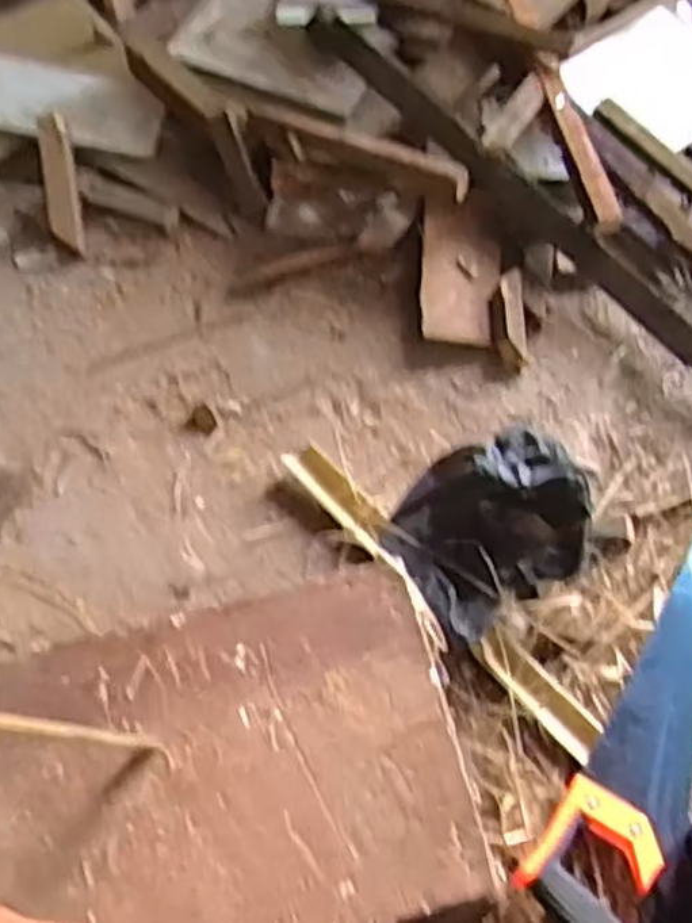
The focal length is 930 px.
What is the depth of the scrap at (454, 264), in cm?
104.2
